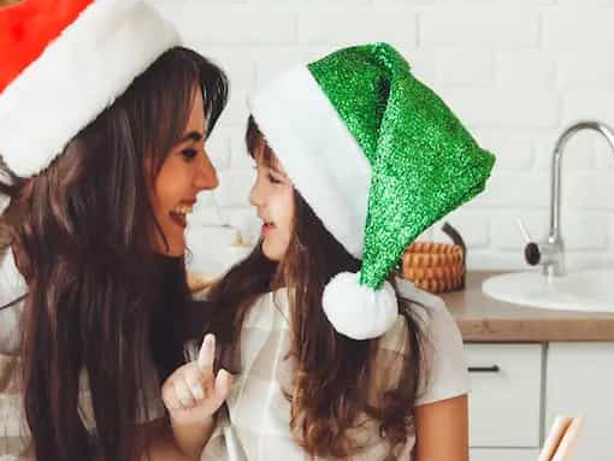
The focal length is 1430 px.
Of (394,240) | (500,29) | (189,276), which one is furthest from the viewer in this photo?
(500,29)

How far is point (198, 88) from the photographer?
1831mm

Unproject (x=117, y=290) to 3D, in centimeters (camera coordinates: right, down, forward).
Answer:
(-23, 7, 173)

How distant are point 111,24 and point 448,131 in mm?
448

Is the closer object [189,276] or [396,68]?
[396,68]

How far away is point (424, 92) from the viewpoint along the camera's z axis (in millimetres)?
1624

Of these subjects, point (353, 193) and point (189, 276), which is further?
point (189, 276)

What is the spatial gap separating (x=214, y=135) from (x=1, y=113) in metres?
1.55

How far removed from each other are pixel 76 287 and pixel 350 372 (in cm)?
34

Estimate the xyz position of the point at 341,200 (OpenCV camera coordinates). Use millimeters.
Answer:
(40, -35, 1694)

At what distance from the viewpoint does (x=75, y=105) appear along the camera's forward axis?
172cm

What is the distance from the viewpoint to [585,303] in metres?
2.88

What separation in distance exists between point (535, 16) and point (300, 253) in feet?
5.70

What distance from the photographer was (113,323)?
5.65 ft

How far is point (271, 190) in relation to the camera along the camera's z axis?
5.84 ft

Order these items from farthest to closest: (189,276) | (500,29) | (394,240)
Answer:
(500,29) > (189,276) > (394,240)

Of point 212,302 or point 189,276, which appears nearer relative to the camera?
point 212,302

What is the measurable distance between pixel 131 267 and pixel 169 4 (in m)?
1.62

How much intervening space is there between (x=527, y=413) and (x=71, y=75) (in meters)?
1.38

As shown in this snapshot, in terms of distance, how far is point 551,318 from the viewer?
274 cm

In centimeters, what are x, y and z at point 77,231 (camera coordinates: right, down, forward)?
(-28, 0, 173)

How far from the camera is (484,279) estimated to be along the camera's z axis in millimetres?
3176

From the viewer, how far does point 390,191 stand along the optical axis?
1.57 m
